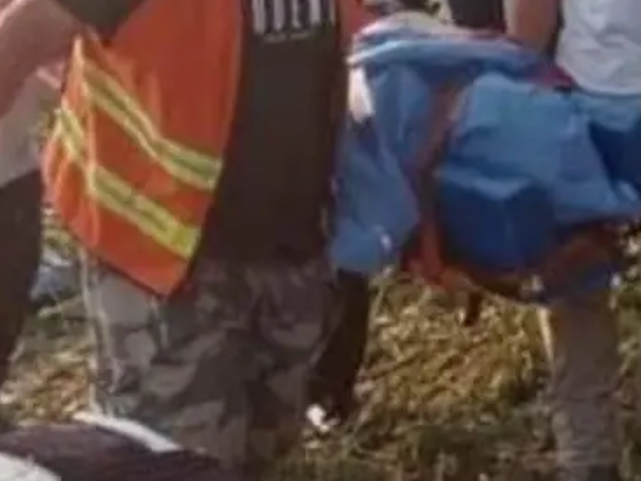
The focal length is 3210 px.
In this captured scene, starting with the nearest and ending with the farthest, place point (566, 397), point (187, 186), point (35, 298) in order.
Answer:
point (187, 186) < point (566, 397) < point (35, 298)

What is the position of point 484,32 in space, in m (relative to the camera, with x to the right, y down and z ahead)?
(0.33, -0.42, 6.47)

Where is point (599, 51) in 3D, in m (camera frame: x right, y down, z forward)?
(0.53, -0.36, 6.12)

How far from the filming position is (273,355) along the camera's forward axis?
17.9ft

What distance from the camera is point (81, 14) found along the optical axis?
5.04 meters

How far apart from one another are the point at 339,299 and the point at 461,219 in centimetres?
31

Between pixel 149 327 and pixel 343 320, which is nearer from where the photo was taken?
pixel 149 327

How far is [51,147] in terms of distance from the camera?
558cm

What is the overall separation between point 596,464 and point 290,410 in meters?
0.84

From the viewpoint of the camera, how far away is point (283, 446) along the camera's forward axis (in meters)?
5.68

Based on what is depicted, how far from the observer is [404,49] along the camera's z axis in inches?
231

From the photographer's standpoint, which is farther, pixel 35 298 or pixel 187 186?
pixel 35 298

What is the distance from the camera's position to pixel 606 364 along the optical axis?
618 centimetres

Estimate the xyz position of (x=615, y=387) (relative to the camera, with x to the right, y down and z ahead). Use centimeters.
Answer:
(58, 29, 630)

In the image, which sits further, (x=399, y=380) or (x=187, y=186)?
(x=399, y=380)

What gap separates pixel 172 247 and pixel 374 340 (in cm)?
216

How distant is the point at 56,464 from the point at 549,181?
165cm

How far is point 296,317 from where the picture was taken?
544cm

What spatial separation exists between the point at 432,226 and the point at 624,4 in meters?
0.65

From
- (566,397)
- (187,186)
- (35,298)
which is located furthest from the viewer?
(35,298)

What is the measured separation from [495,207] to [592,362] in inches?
24.0

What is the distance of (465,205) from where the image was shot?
5.71 m

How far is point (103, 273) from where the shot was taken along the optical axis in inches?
211
